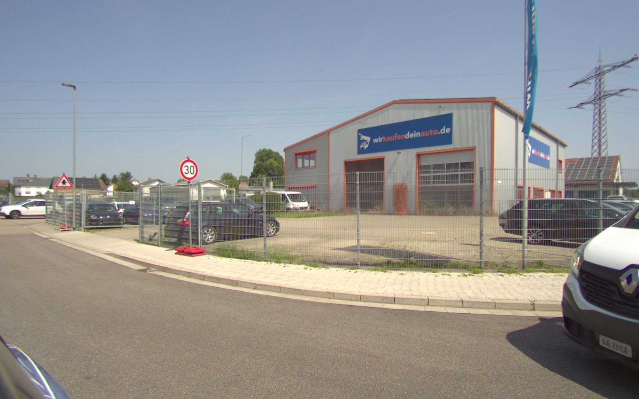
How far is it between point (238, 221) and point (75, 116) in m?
15.2

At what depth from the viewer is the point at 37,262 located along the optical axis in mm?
9367

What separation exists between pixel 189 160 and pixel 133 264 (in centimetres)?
306

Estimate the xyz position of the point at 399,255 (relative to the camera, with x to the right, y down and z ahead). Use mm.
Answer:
(2094, 1410, 9080)

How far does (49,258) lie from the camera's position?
10.0 m

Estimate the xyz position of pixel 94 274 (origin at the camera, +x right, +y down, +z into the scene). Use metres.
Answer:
(-5.10, 1.66, 7.83)

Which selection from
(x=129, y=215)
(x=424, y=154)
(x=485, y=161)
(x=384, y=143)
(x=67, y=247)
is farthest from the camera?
(x=384, y=143)

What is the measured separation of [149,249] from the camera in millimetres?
11216

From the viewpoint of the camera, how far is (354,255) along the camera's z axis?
921 centimetres

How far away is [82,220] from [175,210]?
426 inches

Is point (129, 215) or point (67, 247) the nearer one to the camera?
point (67, 247)

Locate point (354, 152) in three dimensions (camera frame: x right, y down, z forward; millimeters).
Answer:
(2952, -3863, 29252)

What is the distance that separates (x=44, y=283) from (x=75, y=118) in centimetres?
1507

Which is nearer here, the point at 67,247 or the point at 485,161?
the point at 67,247

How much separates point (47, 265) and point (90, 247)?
3.93 meters

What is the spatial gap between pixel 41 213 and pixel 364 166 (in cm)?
2850

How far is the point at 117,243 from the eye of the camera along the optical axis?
42.6 feet

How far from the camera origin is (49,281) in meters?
7.10

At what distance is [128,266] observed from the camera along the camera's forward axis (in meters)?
8.97

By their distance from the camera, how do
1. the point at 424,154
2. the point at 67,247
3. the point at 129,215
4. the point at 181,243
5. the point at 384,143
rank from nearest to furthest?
1. the point at 181,243
2. the point at 67,247
3. the point at 129,215
4. the point at 424,154
5. the point at 384,143

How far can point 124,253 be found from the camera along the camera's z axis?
10389 millimetres

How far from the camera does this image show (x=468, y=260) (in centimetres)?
844
